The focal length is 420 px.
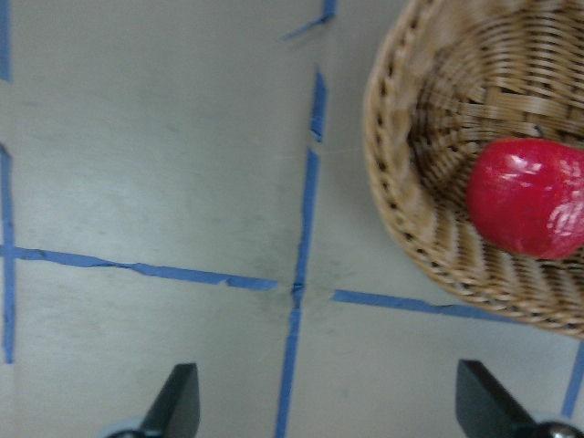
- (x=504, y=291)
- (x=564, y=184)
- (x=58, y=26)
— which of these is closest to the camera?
(x=564, y=184)

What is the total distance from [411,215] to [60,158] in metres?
0.266

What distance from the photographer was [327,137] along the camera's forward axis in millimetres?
314

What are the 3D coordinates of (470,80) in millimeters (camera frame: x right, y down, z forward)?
(123, -96, 299)

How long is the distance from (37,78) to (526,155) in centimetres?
34.2

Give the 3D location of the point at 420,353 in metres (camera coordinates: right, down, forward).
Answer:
(0.100, 0.113, 0.346)

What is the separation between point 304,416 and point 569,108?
0.319m

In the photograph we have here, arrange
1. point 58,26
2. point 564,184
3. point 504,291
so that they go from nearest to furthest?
1. point 564,184
2. point 504,291
3. point 58,26

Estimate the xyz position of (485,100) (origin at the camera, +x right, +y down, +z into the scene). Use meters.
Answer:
(0.134, -0.082, 0.301)

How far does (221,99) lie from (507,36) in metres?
0.207

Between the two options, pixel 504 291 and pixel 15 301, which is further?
pixel 15 301

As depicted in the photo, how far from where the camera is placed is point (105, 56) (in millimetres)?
308

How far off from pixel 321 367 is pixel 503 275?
0.160 m

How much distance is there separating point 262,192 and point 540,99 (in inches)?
8.35

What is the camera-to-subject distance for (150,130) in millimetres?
318

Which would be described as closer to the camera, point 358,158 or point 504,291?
point 504,291

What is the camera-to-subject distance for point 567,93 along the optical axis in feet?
0.983

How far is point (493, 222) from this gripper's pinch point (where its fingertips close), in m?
0.158

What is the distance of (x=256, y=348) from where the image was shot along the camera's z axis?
0.349 m

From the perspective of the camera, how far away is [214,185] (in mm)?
324

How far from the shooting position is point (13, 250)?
341mm

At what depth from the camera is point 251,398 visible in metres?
0.359

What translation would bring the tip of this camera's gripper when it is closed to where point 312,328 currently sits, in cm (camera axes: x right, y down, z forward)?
(0.1, 3.1, 18.5)

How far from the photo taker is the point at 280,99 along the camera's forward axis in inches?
12.20

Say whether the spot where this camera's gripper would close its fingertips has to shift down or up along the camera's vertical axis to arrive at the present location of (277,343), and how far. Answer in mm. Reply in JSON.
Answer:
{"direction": "down", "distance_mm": 45}

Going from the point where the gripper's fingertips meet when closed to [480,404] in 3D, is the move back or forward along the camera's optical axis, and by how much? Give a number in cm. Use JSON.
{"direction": "back", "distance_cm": 3.2}

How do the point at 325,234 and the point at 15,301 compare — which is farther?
the point at 15,301
